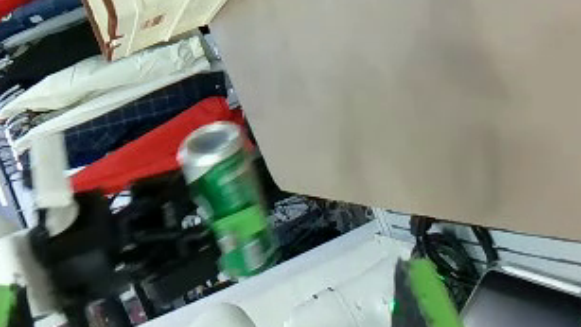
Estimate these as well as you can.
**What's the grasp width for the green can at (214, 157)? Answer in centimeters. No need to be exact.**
5 centimeters or so.

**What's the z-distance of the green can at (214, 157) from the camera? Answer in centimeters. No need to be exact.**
That's 53 centimeters.

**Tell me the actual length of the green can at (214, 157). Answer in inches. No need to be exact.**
Probably 5 inches.

